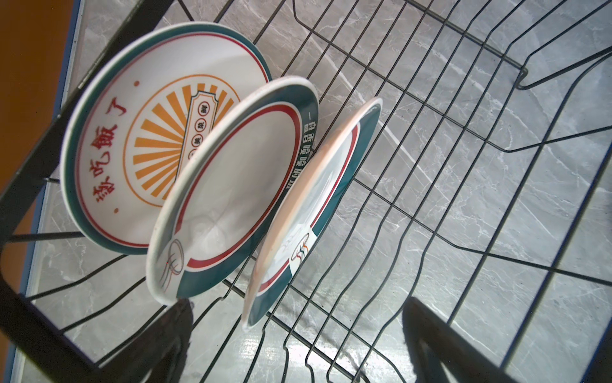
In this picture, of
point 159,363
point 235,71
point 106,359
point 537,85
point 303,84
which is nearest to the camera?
point 159,363

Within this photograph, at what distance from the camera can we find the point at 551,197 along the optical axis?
26.0 centimetres

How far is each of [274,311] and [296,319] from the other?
2.8 cm

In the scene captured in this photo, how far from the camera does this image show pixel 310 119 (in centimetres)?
19.3

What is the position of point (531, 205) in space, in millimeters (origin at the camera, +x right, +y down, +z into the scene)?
(284, 20, 259)

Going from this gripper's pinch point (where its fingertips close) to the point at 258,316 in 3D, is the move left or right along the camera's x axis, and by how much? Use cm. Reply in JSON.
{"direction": "left", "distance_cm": 2.9}

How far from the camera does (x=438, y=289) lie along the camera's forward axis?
0.25m

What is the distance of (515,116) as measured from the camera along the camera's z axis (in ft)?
0.89

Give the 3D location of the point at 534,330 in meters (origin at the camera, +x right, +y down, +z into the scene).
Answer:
(0.271, 0.152, 0.245)

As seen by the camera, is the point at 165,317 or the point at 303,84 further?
the point at 303,84

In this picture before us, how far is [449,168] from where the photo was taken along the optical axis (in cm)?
26.5

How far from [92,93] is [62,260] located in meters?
0.28

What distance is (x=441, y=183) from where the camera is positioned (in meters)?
0.26

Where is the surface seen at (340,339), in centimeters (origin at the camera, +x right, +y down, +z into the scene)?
(4.9, 16.4, 24.8)

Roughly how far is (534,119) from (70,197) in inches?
17.86

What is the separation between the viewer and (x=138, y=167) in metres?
0.15

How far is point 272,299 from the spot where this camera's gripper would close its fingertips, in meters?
0.11

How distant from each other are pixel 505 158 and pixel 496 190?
40 millimetres

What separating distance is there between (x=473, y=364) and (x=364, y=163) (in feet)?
0.73

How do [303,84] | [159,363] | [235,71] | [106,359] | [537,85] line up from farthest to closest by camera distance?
[537,85] > [106,359] > [235,71] > [303,84] > [159,363]

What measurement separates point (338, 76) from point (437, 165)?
0.536ft

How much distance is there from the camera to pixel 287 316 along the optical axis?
0.25 meters

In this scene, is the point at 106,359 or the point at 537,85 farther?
the point at 537,85

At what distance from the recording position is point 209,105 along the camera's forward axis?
171mm

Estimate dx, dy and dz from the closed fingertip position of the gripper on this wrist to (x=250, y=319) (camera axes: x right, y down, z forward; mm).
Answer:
(-30, 27, 42)

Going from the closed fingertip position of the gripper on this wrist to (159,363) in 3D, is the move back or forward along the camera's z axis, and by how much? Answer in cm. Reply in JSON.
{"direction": "back", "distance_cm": 2.0}

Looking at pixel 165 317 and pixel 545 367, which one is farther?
pixel 545 367
